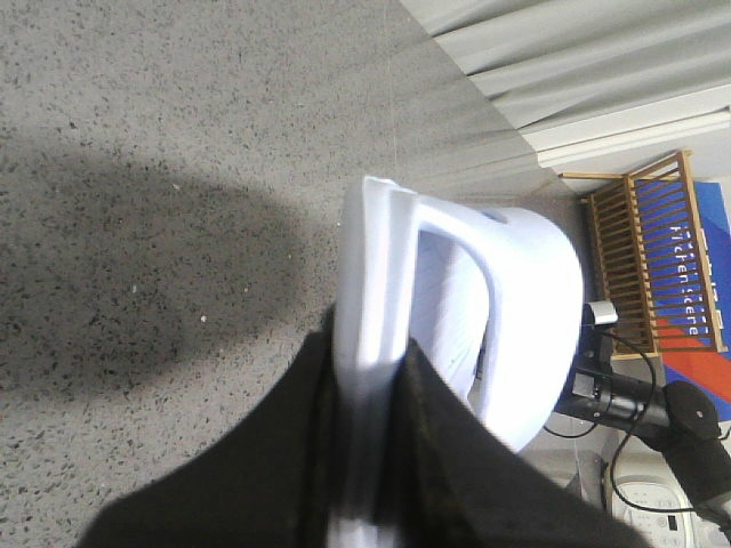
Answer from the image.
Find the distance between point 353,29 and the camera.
approx. 53.4 centimetres
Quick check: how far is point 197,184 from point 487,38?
approx. 55.7 centimetres
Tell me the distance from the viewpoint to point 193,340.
approx. 29.9 centimetres
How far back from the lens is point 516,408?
approx. 17.4 centimetres
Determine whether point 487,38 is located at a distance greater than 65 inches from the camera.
no
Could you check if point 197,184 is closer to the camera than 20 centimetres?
no
